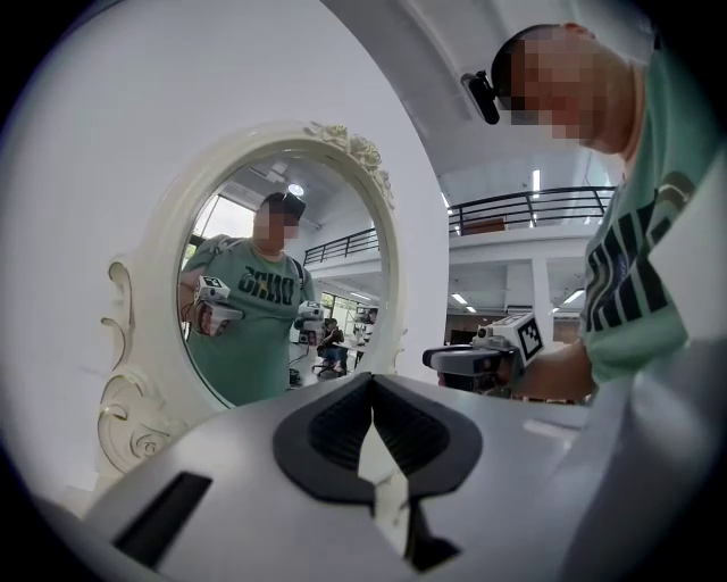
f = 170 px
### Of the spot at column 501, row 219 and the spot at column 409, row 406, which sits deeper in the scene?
I think the spot at column 501, row 219.

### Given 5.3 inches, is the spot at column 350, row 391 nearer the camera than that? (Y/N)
Y.

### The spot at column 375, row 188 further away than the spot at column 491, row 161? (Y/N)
N.

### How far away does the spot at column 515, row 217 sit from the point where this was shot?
Around 98.4 inches.

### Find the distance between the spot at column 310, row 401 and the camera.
2.7 inches or so.

